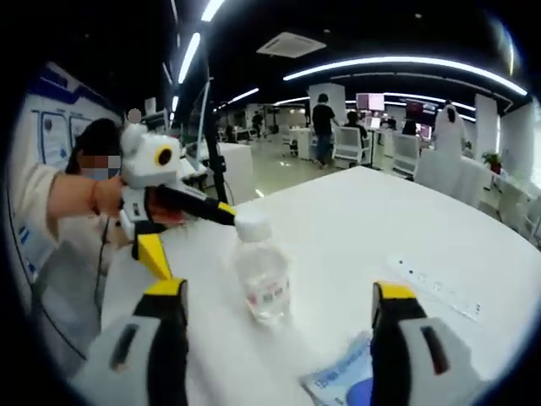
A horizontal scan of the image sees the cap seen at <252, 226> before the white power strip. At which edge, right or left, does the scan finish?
right
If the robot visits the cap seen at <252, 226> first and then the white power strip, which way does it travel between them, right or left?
right
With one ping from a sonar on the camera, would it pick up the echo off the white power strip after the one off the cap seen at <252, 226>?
yes
